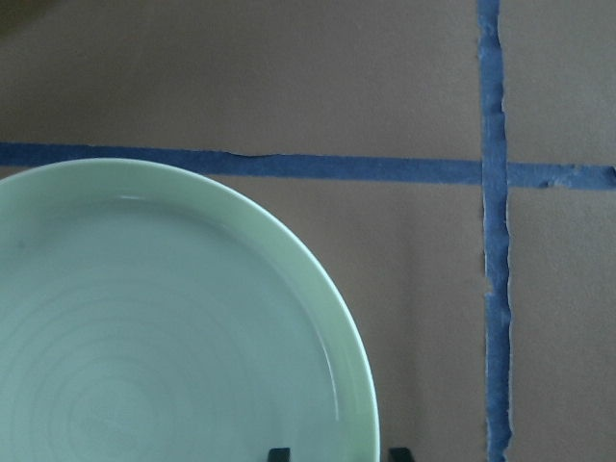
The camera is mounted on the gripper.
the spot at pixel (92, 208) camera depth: 0.166 m.
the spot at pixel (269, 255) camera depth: 0.164 m.
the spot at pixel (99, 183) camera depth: 0.163 m.
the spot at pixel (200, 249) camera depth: 0.166 m.
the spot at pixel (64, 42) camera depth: 0.185 m.
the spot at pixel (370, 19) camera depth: 0.184 m.
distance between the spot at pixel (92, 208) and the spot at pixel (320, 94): 0.098 m.
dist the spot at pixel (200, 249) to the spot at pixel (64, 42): 0.107 m.
